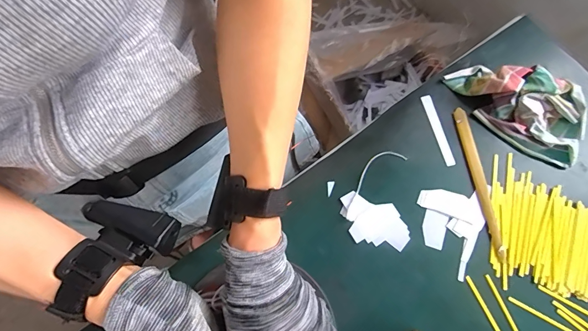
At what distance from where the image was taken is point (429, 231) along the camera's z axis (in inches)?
19.04

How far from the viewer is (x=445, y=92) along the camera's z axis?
53.9 cm

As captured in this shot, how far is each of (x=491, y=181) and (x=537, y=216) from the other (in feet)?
0.236

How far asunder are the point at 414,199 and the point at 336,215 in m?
0.110

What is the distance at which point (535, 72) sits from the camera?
493mm

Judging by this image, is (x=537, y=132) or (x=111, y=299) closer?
(x=111, y=299)

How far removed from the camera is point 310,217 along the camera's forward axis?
499 mm

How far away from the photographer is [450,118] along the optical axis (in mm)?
525

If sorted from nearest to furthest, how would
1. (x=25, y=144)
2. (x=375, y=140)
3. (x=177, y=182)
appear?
1. (x=25, y=144)
2. (x=177, y=182)
3. (x=375, y=140)

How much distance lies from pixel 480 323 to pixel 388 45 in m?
0.702

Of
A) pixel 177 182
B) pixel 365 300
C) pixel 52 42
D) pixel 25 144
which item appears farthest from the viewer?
pixel 365 300

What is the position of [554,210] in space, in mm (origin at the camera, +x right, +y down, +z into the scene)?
(346, 60, 483)

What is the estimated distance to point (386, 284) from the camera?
0.469 meters

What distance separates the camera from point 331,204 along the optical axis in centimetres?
50.3

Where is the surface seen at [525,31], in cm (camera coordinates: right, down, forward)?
(35.0, -20.3, 55.1)

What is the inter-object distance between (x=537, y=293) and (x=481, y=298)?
69mm

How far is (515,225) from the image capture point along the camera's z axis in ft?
1.577

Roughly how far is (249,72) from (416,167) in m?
0.327

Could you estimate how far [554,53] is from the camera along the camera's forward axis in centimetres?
54.1

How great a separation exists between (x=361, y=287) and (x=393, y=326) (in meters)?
0.058

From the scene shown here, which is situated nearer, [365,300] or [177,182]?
[177,182]

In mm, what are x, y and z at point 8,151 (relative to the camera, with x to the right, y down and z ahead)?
(-182, -9, 233)

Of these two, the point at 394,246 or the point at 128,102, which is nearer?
the point at 128,102
